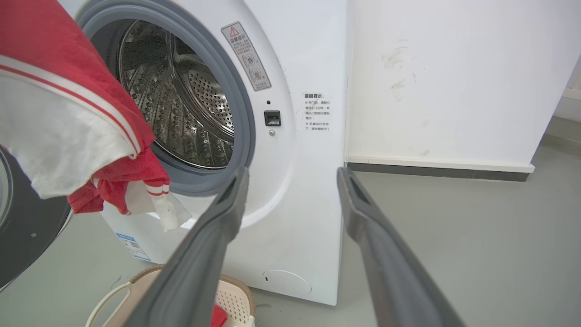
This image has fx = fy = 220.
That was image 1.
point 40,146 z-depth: 0.20 meters
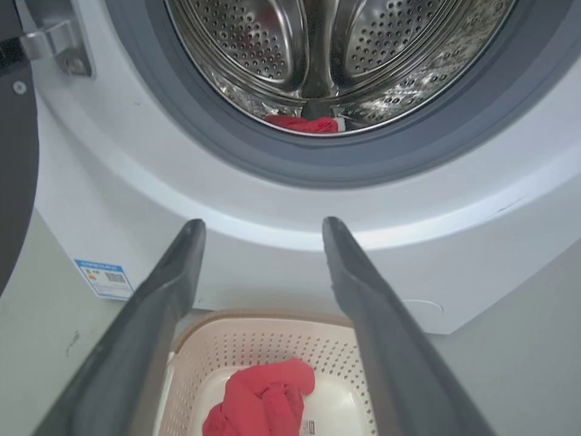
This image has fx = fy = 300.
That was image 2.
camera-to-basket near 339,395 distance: 0.47 meters
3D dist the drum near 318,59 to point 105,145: 0.45 meters
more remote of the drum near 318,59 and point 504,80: the drum near 318,59
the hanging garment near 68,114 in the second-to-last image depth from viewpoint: 0.20 meters
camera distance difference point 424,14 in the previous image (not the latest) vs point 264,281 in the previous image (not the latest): 0.11 meters
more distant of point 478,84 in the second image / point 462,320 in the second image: point 462,320 in the second image
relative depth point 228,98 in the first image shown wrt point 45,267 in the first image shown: -0.40 meters
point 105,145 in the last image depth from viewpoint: 0.28 meters
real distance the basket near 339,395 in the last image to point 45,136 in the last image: 0.50 meters
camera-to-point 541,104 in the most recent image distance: 0.25 meters
